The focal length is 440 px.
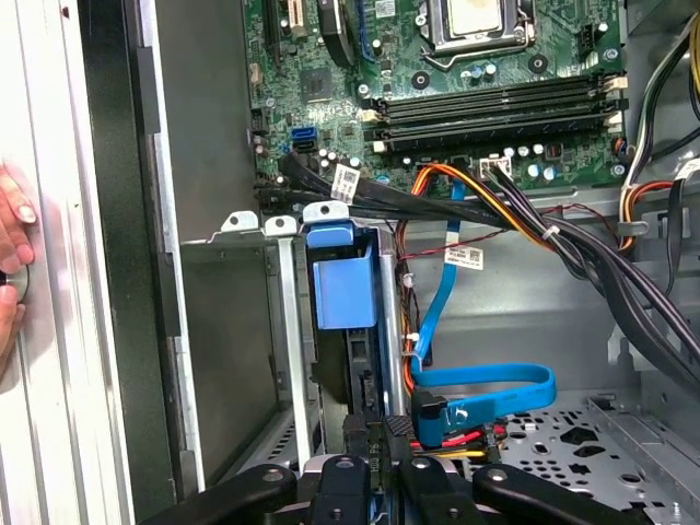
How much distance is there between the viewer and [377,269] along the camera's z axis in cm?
17.2

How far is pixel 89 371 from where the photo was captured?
14.45 inches

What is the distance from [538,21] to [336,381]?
26.3 cm

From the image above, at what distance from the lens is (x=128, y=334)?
0.524 ft

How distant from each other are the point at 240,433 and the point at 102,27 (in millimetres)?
199

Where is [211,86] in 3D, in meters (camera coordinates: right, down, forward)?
(-0.078, -0.104, 0.246)

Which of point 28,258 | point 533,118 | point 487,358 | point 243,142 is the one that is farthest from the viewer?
point 28,258

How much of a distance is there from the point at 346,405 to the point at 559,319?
0.198 metres

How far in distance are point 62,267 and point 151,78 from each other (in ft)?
0.908

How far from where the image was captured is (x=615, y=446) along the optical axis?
0.787 ft

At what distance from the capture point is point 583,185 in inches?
11.06

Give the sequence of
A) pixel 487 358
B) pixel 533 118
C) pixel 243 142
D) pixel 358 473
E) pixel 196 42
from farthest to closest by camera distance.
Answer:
pixel 487 358 → pixel 243 142 → pixel 533 118 → pixel 196 42 → pixel 358 473

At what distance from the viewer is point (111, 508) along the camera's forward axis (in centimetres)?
36.9

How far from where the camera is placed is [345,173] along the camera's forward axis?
9.02 inches

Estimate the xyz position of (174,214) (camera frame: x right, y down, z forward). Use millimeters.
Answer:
(-65, -20, 162)

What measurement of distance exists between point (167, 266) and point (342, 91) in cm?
19.4

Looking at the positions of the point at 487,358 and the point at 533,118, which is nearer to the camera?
the point at 533,118

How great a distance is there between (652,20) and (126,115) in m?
0.301

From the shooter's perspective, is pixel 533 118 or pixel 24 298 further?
pixel 24 298

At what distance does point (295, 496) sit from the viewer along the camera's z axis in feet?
0.356

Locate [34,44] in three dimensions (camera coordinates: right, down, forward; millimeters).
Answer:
(-262, -187, 358)

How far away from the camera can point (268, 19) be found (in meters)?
0.301

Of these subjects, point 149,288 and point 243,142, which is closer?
point 149,288
